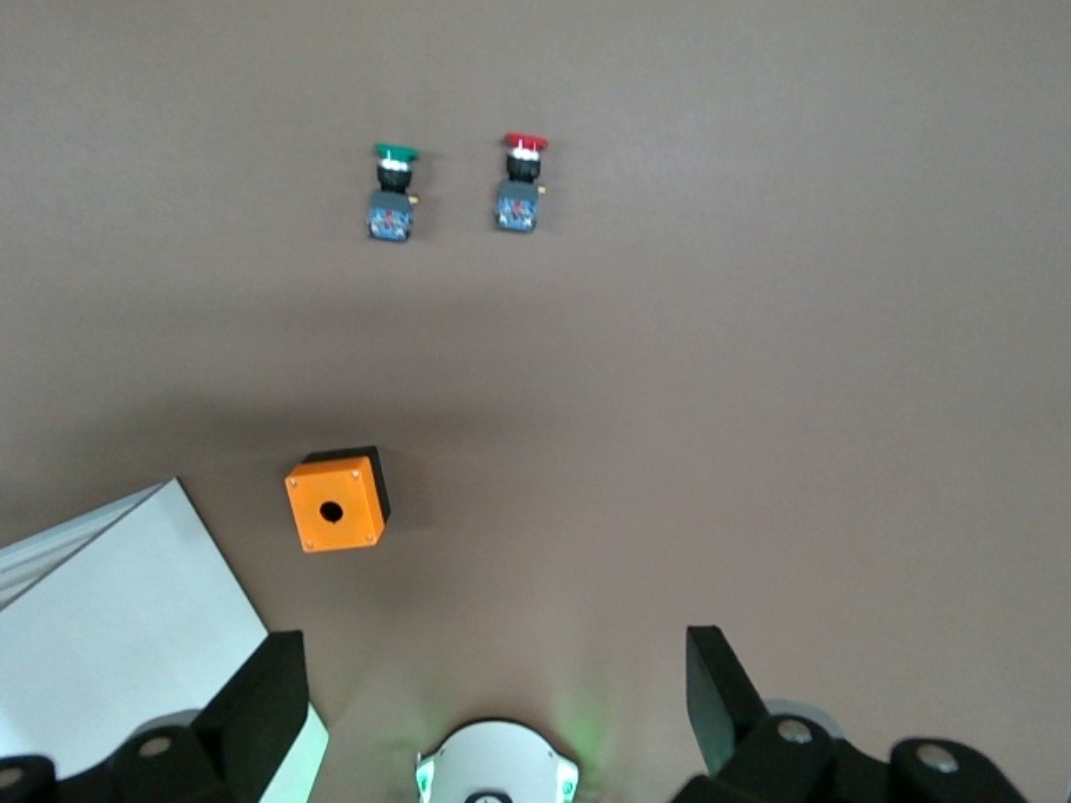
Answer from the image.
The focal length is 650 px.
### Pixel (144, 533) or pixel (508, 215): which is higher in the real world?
Pixel (144, 533)

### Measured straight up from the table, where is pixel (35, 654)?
9.4 inches

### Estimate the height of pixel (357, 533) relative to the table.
2.4 inches

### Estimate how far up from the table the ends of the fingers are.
18.4 inches

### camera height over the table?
23.8 inches

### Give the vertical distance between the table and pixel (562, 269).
0.0 inches

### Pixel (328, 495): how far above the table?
2.4 inches

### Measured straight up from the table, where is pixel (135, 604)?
5.5 inches

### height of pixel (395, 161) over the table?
1.0 inches

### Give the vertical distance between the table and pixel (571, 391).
0.0 inches

